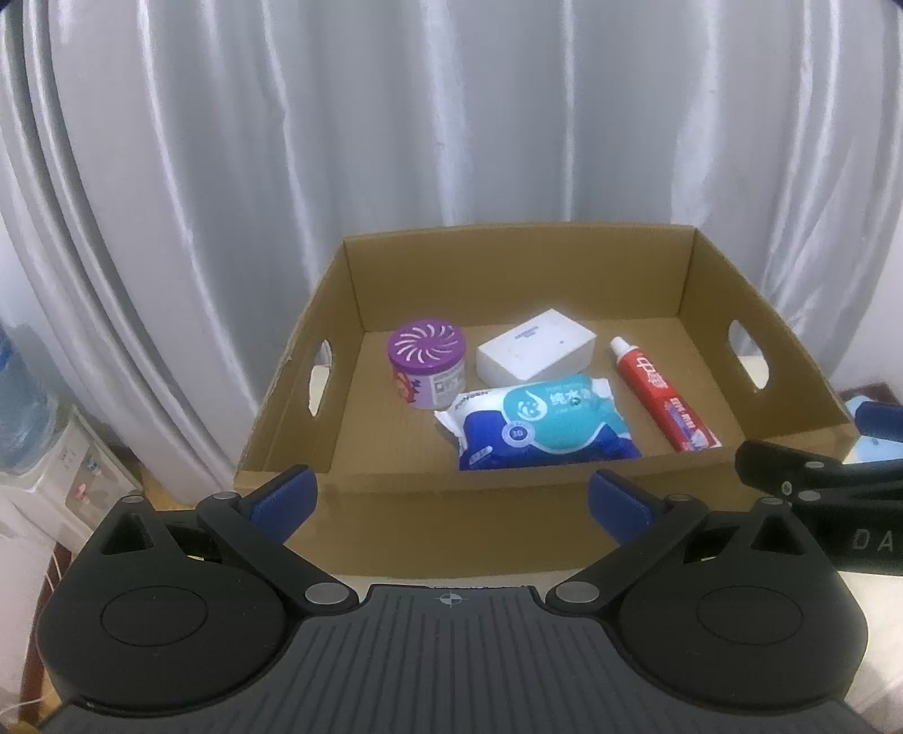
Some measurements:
<question>Confirm or deny: the purple-lidded air freshener is wider than 30mm. Return a boolean.</question>
<answer>true</answer>
<question>closer to camera: the purple-lidded air freshener or the red toothpaste tube?</question>
<answer>the red toothpaste tube</answer>
<question>Nearer to camera: the white box at (550, 348), or the cardboard box at (399, 511)?</question>
<answer>the cardboard box</answer>
